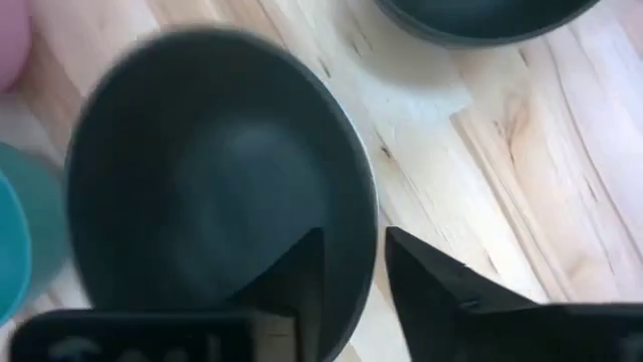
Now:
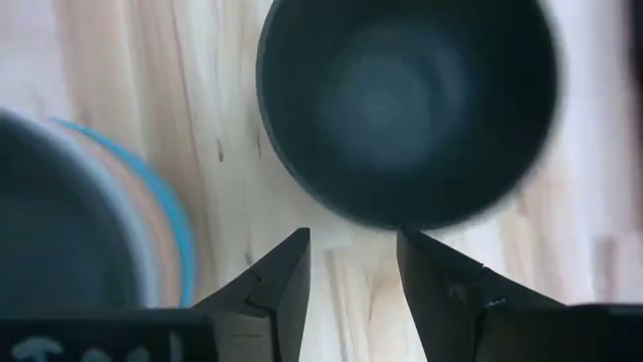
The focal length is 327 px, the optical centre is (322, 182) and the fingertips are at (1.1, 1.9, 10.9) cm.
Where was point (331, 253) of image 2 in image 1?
[455, 115]
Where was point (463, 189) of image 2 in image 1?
out of view
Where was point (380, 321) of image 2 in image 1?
[522, 157]
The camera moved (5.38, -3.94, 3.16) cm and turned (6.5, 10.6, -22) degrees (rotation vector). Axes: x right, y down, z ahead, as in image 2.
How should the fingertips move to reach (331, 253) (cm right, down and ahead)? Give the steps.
In image 1: (455, 115)
Lens distortion: small
With the camera's turn undone = (455, 115) rotated by (-6.5, -10.6, 22) degrees = (397, 195)
Shift in x = 397 - 331 = 66 px
Pixels from centre = 397 - 322 = 75 px
Depth = (focal length × move right - pixels from centre × move ahead) / shift = (327 × 5.38 - 75 × 3.16) / 66 = (1759.26 - 237) / 66 = 1522.26 / 66 = 23.1 cm
Right of the camera = (x - centre x) × depth / focal length = (331 - 322) × 23.1 / 327 = 0.6 cm
Down from the camera = (y - centre y) × depth / focal length = (253 - 182) × 23.1 / 327 = 5.0 cm
From the fingertips = (right, down, depth) - fingertips = (0.6, 5.0, 23.1) - (1.1, 1.9, 10.9) = (-0.5, 3.1, 12.2) cm
Is that point where the fingertips would close? no
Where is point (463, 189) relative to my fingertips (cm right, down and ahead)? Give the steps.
In image 1: out of view, so can't triangulate
Depth ≈ 17.8 cm
Right of the camera = (x - centre x) × depth / focal length = (463 - 322) × 17.8 / 327 = 7.7 cm
Down from the camera = (y - centre y) × depth / focal length = (189 - 182) × 17.8 / 327 = 0.4 cm
From the fingertips = (right, down, depth) - fingertips = (7.7, 0.4, 17.8) - (1.1, 1.9, 10.9) = (6.6, -1.5, 6.9) cm
Is that point where the fingertips would close? no
